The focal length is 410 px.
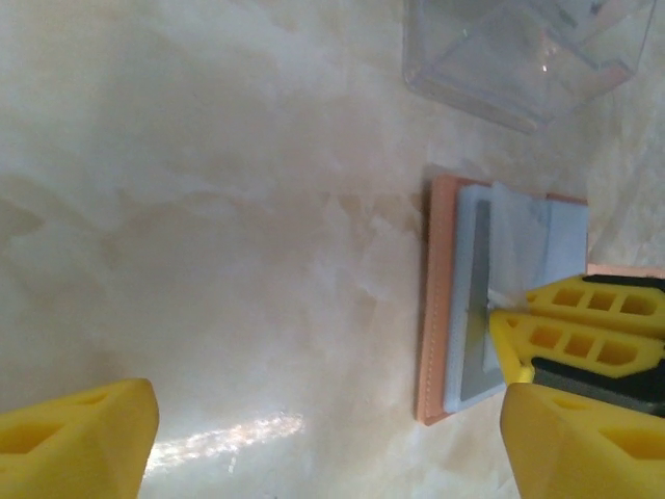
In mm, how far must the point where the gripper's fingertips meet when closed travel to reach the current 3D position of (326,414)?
53

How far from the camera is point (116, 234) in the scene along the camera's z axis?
0.10 m

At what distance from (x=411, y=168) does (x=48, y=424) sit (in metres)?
0.14

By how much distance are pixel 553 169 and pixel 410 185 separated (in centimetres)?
12.7

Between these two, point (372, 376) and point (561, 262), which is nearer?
point (372, 376)

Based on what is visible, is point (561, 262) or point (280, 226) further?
point (561, 262)

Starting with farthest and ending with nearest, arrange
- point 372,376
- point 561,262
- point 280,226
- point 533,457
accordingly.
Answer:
point 561,262
point 372,376
point 280,226
point 533,457

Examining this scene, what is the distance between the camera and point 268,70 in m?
0.12

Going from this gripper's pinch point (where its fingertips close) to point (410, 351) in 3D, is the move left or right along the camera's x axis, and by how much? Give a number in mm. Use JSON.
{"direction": "right", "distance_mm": 34}

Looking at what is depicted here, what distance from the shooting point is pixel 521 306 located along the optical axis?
17.1 cm

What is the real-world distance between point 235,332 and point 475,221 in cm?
10.7

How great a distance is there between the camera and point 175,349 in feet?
0.36

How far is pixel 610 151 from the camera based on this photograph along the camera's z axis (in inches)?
11.48

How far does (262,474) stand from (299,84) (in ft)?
0.40

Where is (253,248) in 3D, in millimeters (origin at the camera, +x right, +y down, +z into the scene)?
(-22, -1, 122)

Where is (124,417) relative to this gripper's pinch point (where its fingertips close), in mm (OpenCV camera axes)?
(-41, -2, -13)

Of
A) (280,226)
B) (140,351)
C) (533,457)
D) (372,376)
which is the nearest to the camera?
(533,457)

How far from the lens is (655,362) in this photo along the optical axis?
0.403 feet

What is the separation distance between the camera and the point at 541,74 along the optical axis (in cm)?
20.9

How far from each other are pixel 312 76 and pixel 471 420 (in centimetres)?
17.1

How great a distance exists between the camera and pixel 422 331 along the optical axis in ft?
0.56

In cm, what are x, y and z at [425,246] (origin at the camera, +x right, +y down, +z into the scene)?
(4.1, -0.3, 17.0)

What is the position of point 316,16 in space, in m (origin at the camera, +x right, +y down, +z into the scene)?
(-0.003, -0.077, 0.131)

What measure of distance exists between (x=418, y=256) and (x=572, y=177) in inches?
6.05

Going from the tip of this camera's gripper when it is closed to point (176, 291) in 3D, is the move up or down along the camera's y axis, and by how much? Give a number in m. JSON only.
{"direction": "up", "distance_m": 0.024}

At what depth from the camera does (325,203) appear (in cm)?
13.7

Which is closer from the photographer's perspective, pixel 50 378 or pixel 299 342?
pixel 50 378
